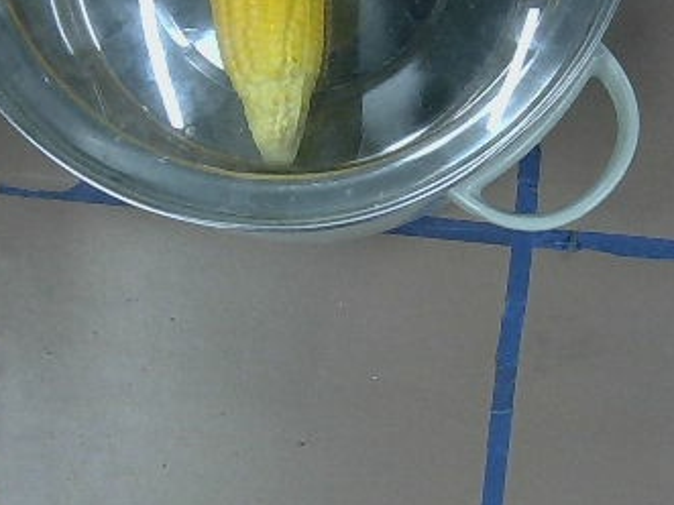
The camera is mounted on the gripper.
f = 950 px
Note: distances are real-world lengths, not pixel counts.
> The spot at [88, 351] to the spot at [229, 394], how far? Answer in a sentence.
They're about 7.1 cm apart.
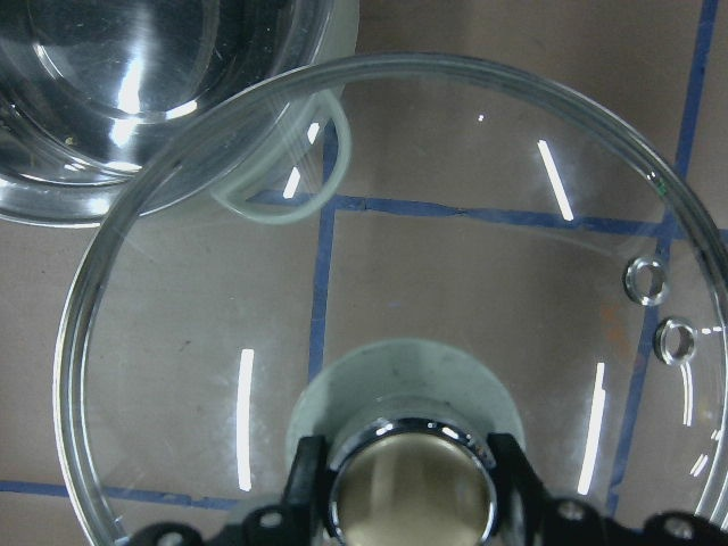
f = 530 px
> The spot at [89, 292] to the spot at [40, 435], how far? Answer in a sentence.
They're about 29.4 cm apart.
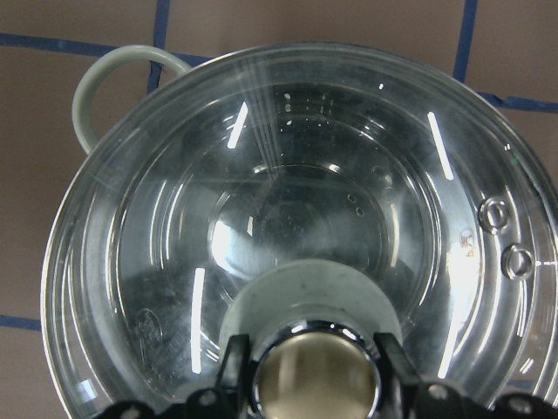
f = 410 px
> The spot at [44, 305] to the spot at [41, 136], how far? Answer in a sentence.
They're about 20.8 cm apart.
